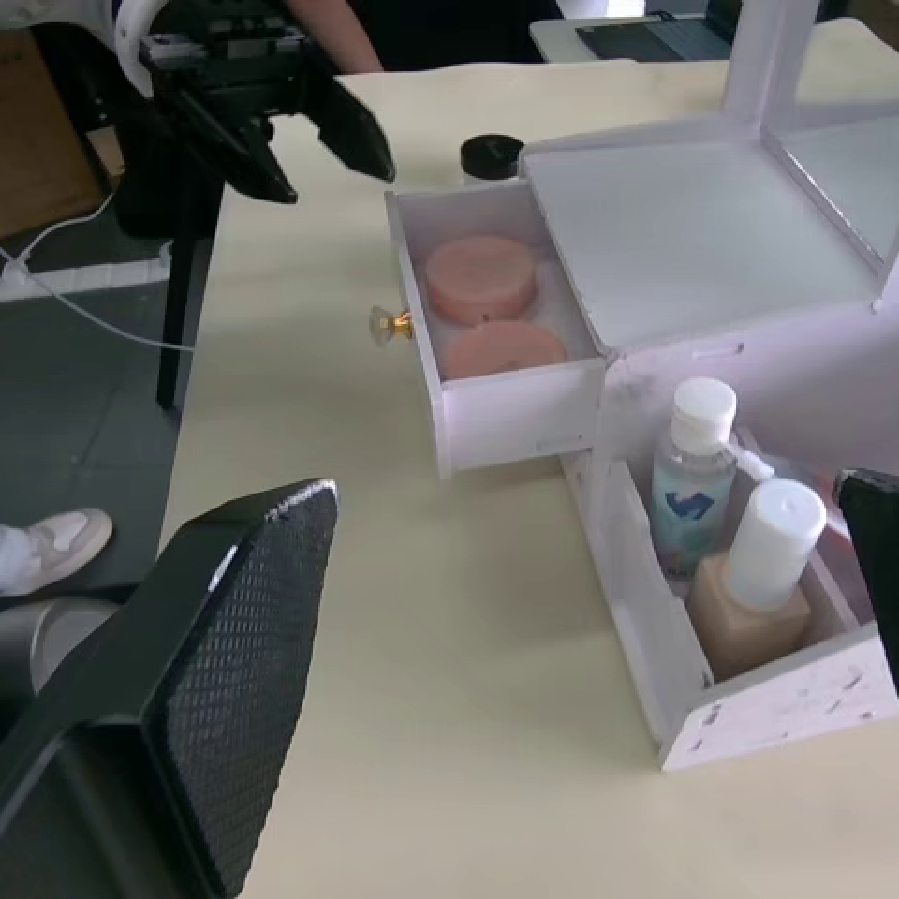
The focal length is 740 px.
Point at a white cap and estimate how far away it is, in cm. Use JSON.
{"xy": [783, 523], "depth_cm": 22.8}
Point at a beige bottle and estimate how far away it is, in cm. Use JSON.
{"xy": [750, 613], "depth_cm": 25.3}
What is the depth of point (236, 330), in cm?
45.4
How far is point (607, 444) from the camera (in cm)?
30.7
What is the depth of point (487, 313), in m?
0.35
